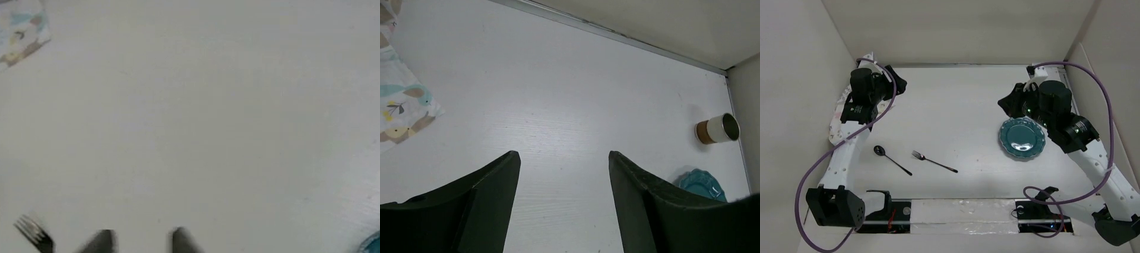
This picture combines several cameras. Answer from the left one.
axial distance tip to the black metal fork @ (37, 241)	22 cm.
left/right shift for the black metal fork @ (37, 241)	Left: 15 cm.
